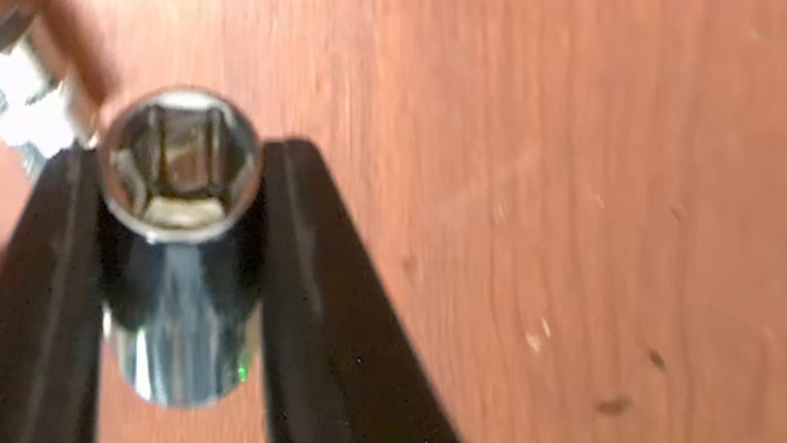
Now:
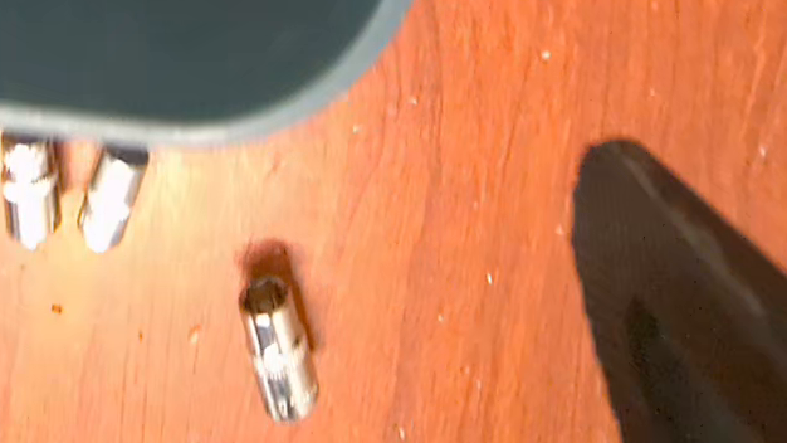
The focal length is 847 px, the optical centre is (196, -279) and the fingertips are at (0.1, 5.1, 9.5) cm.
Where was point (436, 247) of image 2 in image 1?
out of view
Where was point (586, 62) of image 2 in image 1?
out of view
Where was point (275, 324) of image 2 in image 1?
[16, 68]
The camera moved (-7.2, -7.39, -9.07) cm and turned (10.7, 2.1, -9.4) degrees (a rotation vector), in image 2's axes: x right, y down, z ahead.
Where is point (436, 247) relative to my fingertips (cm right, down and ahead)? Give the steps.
In image 1: out of view, so can't triangulate
Estimated depth ≈ 24.2 cm
Right of the camera ≈ 6.9 cm
Down from the camera ≈ 14.0 cm
From the fingertips = (right, down, depth) - fingertips = (6.9, 14.0, 24.2) - (0.1, 5.1, 9.5) = (6.8, 8.9, 14.7) cm
Would closing now pinch that exact spot? no
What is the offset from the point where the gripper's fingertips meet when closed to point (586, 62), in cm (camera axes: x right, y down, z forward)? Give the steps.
In image 1: out of view, so can't triangulate
Estimated depth ≈ 23.4 cm
Right of the camera ≈ 10.8 cm
Down from the camera ≈ 8.8 cm
From the fingertips = (right, down, depth) - fingertips = (10.8, 8.8, 23.4) - (0.1, 5.1, 9.5) = (10.7, 3.7, 13.9) cm
Would closing now pinch that exact spot? no
